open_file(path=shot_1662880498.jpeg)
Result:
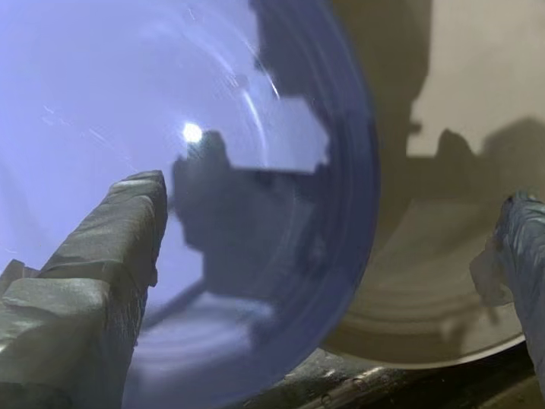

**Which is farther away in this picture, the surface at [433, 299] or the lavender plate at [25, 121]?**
The surface at [433, 299].

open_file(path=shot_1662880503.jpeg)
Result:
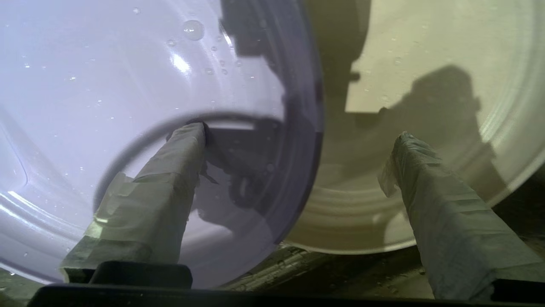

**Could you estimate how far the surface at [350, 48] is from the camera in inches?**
About 6.0 inches.

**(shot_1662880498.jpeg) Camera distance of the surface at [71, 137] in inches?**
About 8.6 inches.

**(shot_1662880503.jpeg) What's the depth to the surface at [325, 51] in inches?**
About 6.0 inches.

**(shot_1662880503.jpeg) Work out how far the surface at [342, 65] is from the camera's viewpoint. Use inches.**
About 6.1 inches.

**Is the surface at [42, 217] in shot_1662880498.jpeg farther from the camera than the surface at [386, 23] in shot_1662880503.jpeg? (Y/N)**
Y.

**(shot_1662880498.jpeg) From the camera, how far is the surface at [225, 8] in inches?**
About 7.9 inches.

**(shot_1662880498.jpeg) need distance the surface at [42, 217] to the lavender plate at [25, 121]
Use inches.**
About 1.7 inches.

